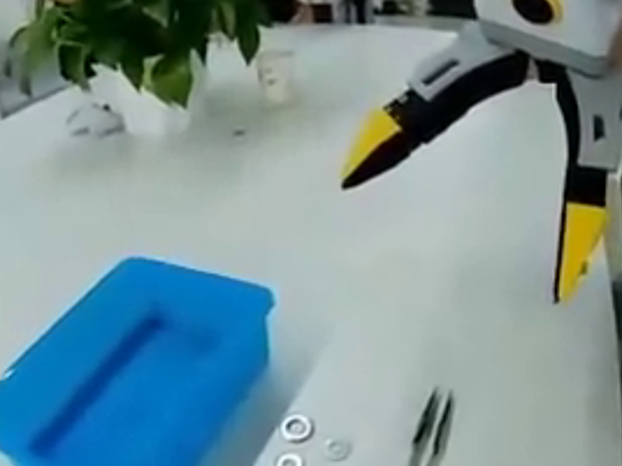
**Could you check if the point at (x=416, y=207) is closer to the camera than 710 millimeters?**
yes

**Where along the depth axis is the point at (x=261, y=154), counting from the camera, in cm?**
62.9

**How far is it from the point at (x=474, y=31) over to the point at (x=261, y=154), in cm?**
39.7

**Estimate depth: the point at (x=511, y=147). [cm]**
63.7

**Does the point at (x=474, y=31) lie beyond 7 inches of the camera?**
yes

